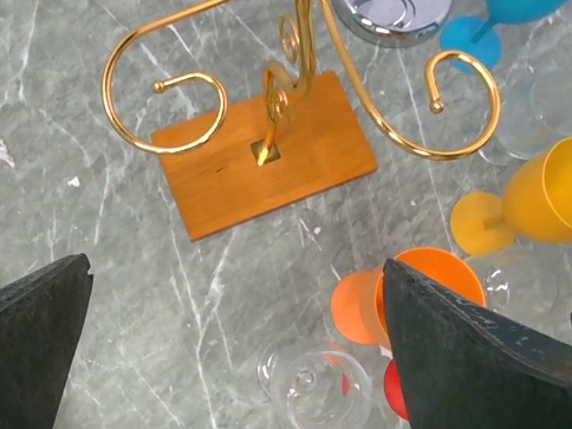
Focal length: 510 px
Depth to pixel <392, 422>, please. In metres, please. Close to 0.517 m.
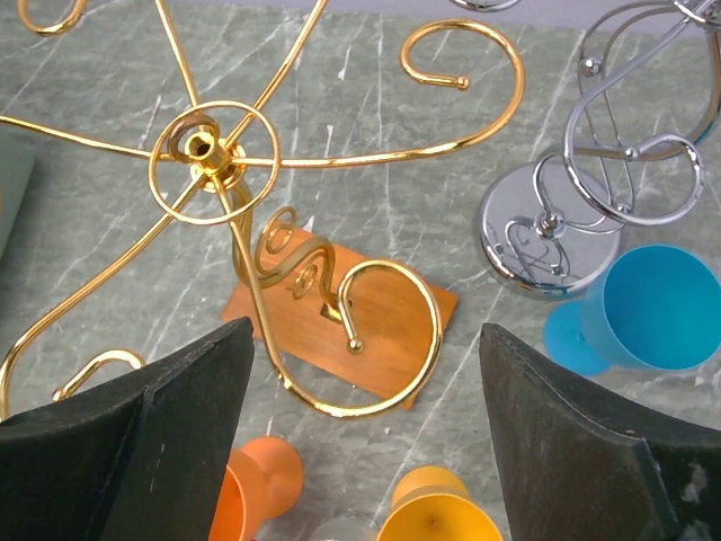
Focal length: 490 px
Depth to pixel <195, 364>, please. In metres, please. Close to 0.107 m.
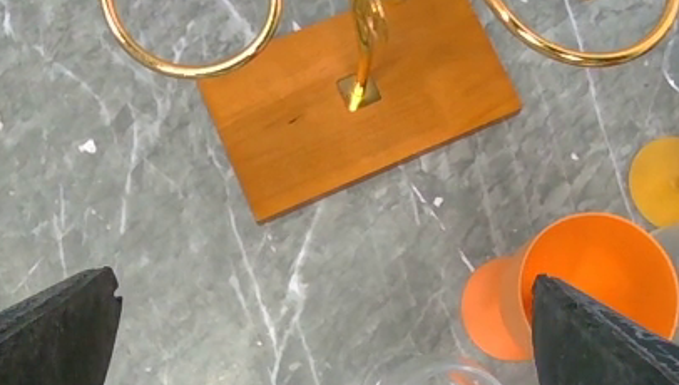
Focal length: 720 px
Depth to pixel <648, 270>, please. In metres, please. Close to 0.381 m.
